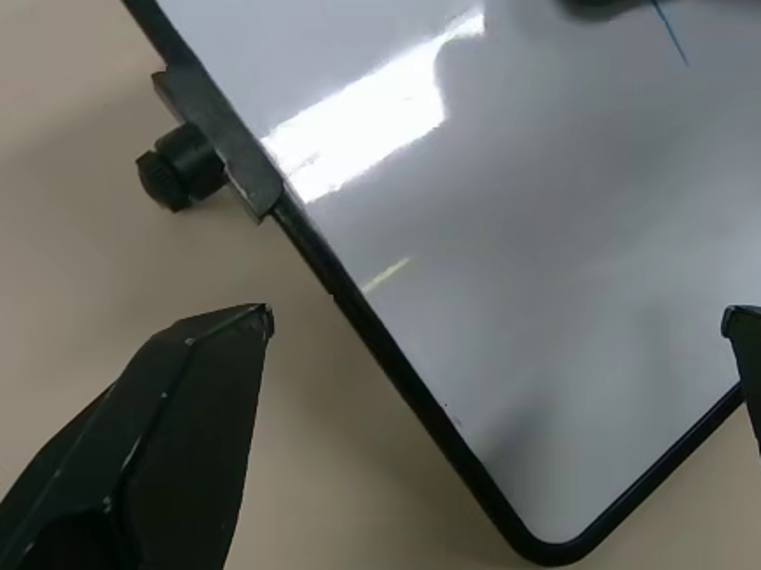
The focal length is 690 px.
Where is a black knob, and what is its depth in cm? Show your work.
Location: (184, 169)
Edges: (145, 191), (214, 148)
Size in pixels = sqrt((214 - 145)^2 + (191 - 148)^2) = 81 px
Actual size: about 1.5 cm
Distance from the camera = focal length * actual size / size in pixels = 690 * 1.5 / 81 = 12.8 cm
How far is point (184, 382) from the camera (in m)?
0.07
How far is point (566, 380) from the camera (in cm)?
14.3
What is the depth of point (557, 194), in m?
0.15
